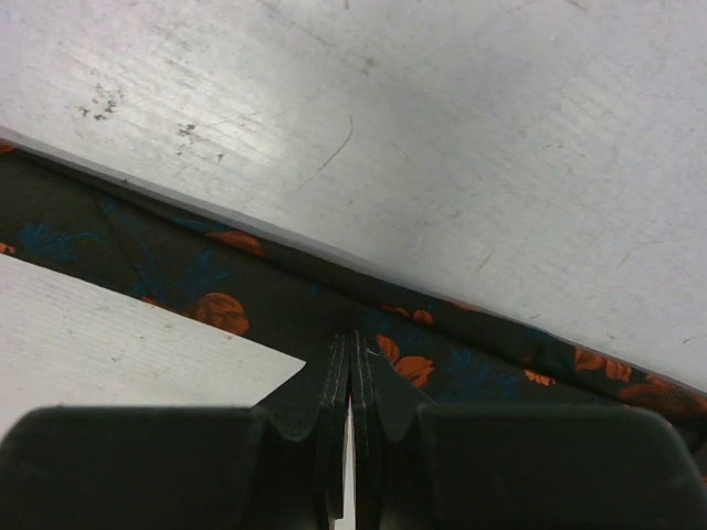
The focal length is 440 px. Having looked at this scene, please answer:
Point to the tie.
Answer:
(144, 265)

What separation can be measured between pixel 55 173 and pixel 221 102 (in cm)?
5.8

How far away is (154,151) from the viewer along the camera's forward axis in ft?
0.448

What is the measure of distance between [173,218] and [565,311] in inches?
5.99

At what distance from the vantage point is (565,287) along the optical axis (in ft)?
0.552

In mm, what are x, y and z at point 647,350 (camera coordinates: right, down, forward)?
(129, 38, 187)

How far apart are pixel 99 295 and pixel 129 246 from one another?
3.4 cm

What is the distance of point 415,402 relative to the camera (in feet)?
0.267

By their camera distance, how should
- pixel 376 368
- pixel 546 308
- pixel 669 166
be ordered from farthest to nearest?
pixel 546 308
pixel 669 166
pixel 376 368

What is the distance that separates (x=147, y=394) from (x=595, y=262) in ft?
0.639

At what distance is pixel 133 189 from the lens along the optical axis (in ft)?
0.466

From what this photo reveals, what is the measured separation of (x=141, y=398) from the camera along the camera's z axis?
19.3 centimetres

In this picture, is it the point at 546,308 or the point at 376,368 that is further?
the point at 546,308

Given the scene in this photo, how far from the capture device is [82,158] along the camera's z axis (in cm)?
13.7

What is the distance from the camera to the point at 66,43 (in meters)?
0.120

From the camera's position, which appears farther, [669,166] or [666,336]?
[666,336]

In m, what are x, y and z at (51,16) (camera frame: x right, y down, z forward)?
(-0.081, -0.067, 0.117)

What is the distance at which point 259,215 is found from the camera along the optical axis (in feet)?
0.488
